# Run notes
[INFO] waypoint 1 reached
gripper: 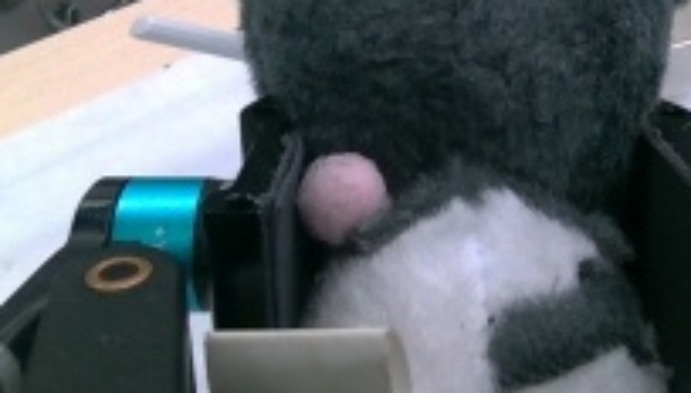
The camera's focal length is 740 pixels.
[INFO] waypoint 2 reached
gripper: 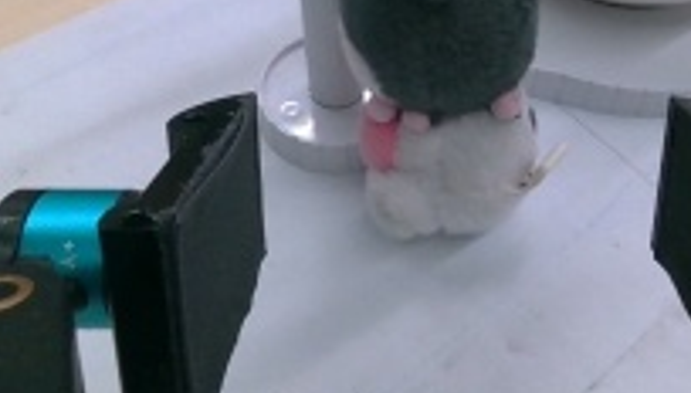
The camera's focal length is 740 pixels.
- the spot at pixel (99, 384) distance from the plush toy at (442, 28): 14.4 centimeters
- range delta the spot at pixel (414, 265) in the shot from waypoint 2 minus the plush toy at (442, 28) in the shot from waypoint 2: 6.0 centimeters
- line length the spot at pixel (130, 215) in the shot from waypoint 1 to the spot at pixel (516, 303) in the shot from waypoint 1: 4.1 centimeters
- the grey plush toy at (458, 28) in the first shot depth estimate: 7.2 centimeters
